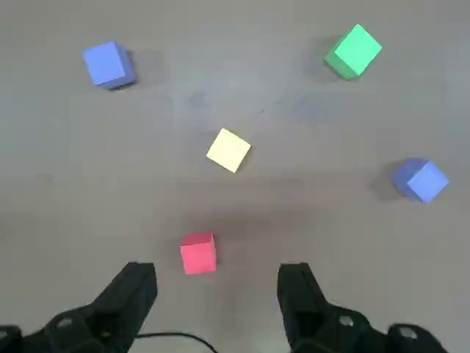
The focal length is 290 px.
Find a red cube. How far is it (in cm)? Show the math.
Position in the image: (198, 254)
Edge pixels: (196, 232), (200, 274)
Size in pixels = √((200 − 196)² + (274 − 232)²) = 42 px
True size ≈ 8.7 cm
Depth = focal length × true size / size in pixels = 290 × 8.7 / 42 = 60.1 cm
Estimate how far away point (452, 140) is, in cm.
58.3
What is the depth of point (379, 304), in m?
0.650
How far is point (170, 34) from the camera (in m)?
0.542
